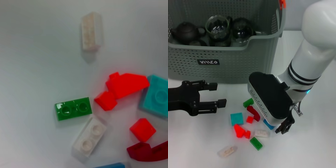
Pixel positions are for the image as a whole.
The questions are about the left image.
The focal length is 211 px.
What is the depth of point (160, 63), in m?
0.21
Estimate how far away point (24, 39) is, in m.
0.20
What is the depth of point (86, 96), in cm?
19.9
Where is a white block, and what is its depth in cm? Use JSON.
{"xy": [89, 136], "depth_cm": 18.5}
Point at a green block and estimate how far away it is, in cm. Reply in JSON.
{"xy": [74, 108], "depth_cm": 18.9}
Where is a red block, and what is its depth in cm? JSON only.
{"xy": [122, 87], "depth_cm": 19.0}
